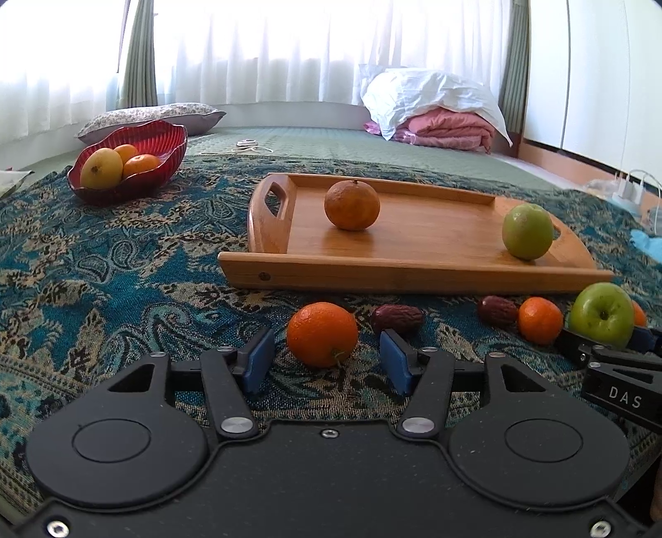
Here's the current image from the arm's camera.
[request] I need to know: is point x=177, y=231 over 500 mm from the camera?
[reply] No
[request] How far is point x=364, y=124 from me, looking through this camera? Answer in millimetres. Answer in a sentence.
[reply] It's 1653 mm away.
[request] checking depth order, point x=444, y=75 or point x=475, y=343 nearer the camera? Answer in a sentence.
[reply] Point x=475, y=343 is the nearer one.
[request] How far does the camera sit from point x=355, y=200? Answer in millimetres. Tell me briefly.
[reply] 273 mm from the camera.
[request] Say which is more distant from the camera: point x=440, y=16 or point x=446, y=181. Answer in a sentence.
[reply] Point x=440, y=16 is the more distant one.
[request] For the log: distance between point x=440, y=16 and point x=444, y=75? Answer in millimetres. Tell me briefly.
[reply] approx 519 mm
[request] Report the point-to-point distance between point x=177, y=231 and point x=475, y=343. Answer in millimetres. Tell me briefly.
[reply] Somewhere around 276 mm.
